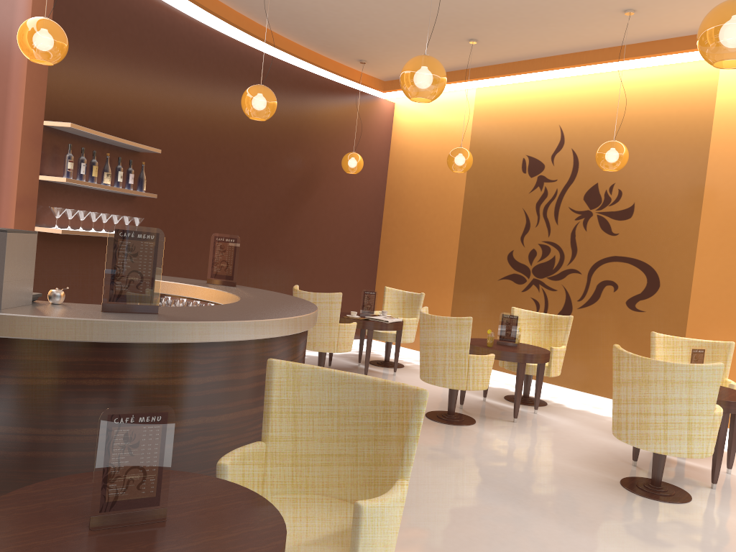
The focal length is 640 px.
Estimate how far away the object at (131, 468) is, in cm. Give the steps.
Edge pixels: (138, 407), (126, 525)
Physical size: about 33.6 cm
Apparent size = sqrt((138 - 126)^2 + (525 - 407)^2) = 119 px
Distance = focal length * physical size / apparent size = 640 * 33.6 / 119 = 180.7 cm
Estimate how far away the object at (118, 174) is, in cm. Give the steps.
Edge pixels: (119, 157), (117, 187)
Physical size: about 28.9 cm
Apparent size = sqrt((119 - 117)^2 + (187 - 157)^2) = 30 px
Distance = focal length * physical size / apparent size = 640 * 28.9 / 30 = 616.5 cm
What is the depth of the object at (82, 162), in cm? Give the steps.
Edge pixels: (83, 147), (81, 181)
Physical size: about 29.1 cm
Apparent size = sqrt((83 - 81)^2 + (181 - 147)^2) = 34 px
Distance = focal length * physical size / apparent size = 640 * 29.1 / 34 = 547.8 cm
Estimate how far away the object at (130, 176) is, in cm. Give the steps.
Edge pixels: (131, 159), (129, 190)
Physical size: about 29.2 cm
Apparent size = sqrt((131 - 129)^2 + (190 - 159)^2) = 31 px
Distance = focal length * physical size / apparent size = 640 * 29.2 / 31 = 602.8 cm
